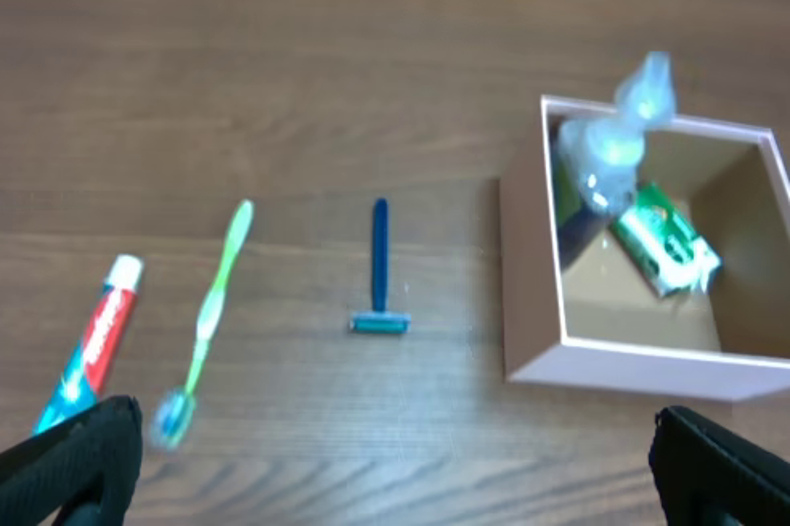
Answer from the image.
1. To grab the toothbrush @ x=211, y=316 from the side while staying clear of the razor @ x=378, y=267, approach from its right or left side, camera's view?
left
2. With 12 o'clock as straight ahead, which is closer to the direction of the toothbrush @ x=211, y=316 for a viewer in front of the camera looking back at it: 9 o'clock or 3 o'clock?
3 o'clock
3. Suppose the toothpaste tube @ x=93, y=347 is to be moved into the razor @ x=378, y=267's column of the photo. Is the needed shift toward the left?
no
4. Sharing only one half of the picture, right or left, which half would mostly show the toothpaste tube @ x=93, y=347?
left
